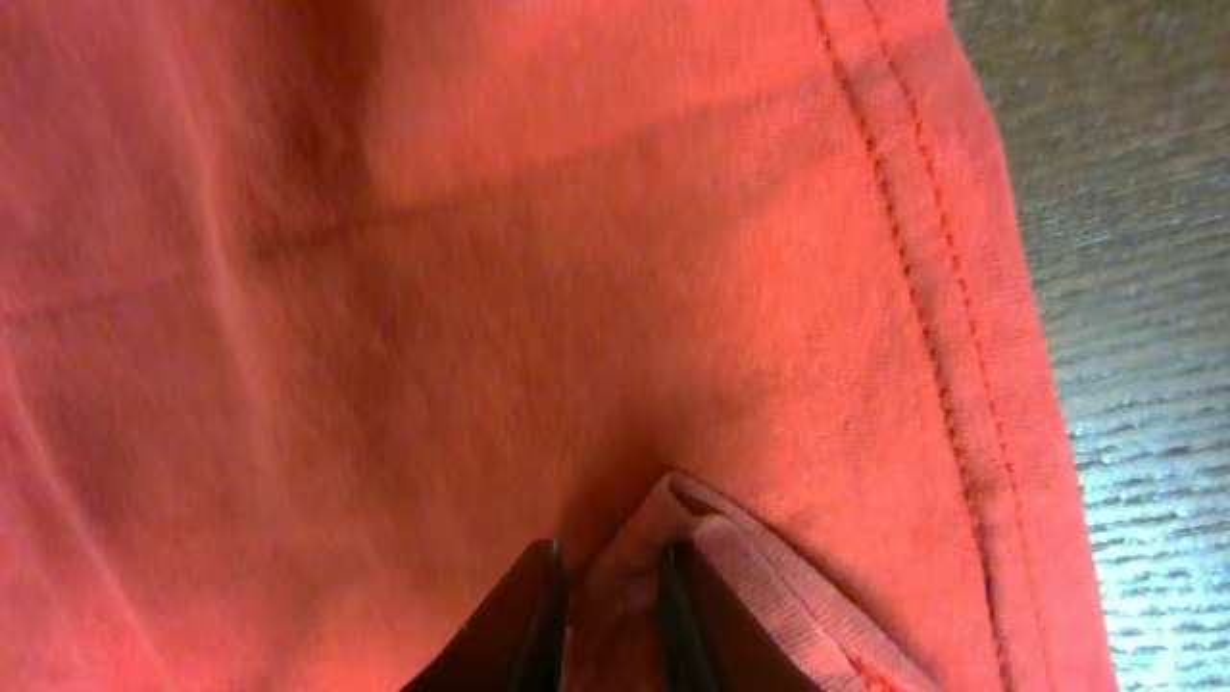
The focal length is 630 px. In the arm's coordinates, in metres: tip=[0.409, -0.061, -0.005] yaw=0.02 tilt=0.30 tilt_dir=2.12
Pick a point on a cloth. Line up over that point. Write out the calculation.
Cloth: pixel (464, 260)
Spot straight below the gripper: (609, 568)
Error right in the picture: about -0.022 m
Error up in the picture: about 0.046 m
Picture right, in the arm's axes = (cos(yaw), sin(yaw)) = (cos(0.02), sin(0.02)) = (1.000, 0.020)
Picture up, in the arm's axes = (-sin(yaw), cos(yaw)) = (-0.020, 1.000)
Move = error right * picture right + error up * picture up = -0.022 * (1.000, 0.020) + 0.046 * (-0.020, 1.000) = (-0.023, 0.046) m
Goal = tip + move = (0.409, -0.061) + (-0.023, 0.046) = (0.386, -0.015) m
Length of the move = sqrt((-0.023)^2 + 0.046^2) = 0.051 m
Lined up already (within 0.02 m)? 0.051 >= 0.02, so no
